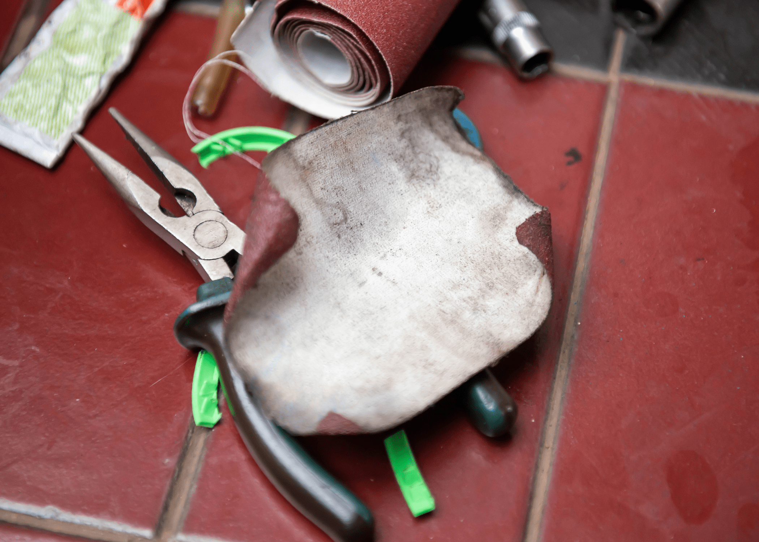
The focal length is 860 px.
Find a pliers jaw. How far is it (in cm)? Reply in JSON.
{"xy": [191, 196], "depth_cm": 33.0}
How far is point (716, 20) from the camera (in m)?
0.39
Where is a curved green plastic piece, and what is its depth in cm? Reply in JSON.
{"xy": [239, 142], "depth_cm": 36.4}
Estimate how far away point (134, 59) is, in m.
0.38
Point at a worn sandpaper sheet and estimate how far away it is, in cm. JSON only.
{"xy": [384, 269], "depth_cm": 31.4}
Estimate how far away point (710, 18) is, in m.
0.39
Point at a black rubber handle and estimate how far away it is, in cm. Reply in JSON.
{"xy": [274, 438], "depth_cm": 29.2}
